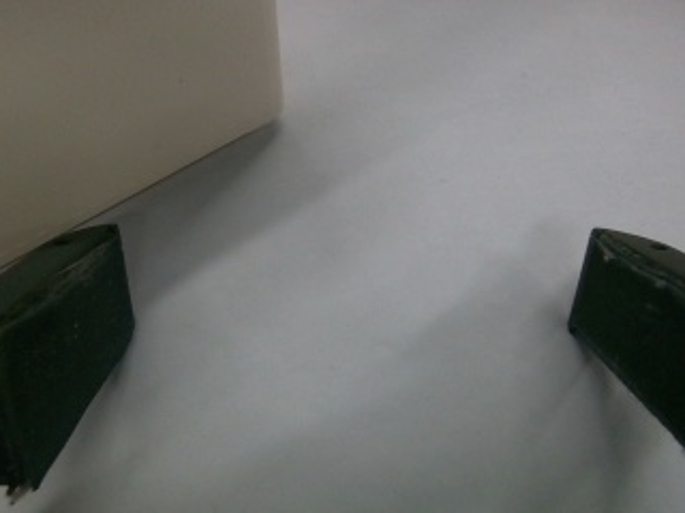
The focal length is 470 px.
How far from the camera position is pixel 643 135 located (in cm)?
12.5

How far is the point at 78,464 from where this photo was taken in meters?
0.074

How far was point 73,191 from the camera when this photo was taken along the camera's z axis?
9.4 centimetres

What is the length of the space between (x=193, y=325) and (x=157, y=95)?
0.154 ft

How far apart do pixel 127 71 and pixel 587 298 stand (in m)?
0.093

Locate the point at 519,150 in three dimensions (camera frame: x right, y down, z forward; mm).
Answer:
(45, -27, 120)

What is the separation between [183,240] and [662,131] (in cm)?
12.6

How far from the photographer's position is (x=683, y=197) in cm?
11.2

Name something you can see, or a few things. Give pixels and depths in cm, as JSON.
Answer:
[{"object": "white box", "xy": [28, 129], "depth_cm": 7.9}]

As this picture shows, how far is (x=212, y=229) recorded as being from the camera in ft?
0.340

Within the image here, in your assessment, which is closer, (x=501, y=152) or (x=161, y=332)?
(x=161, y=332)

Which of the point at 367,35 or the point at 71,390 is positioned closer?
the point at 71,390

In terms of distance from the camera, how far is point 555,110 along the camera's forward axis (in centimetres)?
12.6

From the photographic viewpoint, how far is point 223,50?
9.3cm

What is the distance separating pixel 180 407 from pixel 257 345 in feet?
0.061

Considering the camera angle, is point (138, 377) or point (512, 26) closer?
point (138, 377)

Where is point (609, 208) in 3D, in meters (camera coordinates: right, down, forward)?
(0.058, -0.011, 0.104)

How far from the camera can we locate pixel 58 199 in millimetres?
93
